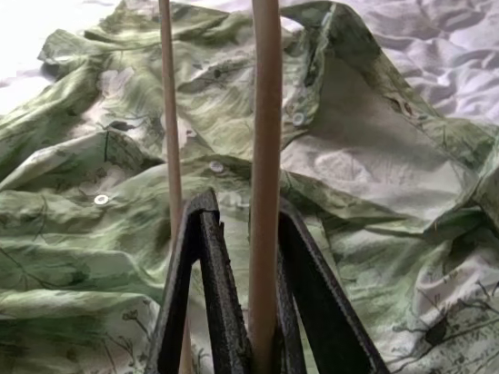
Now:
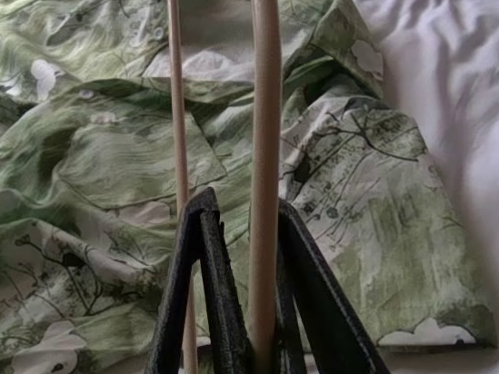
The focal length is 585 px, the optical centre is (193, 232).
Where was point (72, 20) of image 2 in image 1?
[209, 74]
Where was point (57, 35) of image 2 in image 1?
[190, 85]
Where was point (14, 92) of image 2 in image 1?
[137, 134]
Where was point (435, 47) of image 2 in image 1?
out of view
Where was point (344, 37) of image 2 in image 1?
out of view
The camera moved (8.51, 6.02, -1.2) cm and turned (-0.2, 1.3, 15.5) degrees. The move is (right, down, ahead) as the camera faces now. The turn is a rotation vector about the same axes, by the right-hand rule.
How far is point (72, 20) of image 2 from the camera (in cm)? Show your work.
Match in image 1: (209, 74)
Lens distortion: small
With the camera's turn undone = (209, 74) rotated by (0.2, -1.3, -15.5) degrees = (153, 75)
Parallax in x = 153 - 72 = 81 px
Pixels from centre = 153 - 193 = -40 px
Depth = (focal length * move right - pixels from centre * move ahead) / parallax = (585 * 8.51 - (-40) * (-1.2)) / 81 = (4978.35 - 48) / 81 = 4930.35 / 81 = 60.9 cm
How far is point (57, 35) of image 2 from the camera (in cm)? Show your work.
Match in image 1: (190, 85)
Lens distortion: small
With the camera's turn undone = (190, 85) rotated by (0.2, -1.3, -15.5) degrees = (137, 91)
Parallax in x = 137 - 57 = 80 px
Pixels from centre = 137 - 193 = -56 px
Depth = (focal length * move right - pixels from centre * move ahead) / parallax = (585 * 8.51 - (-56) * (-1.2)) / 80 = (4978.35 - 67.2) / 80 = 4911.15 / 80 = 61.4 cm
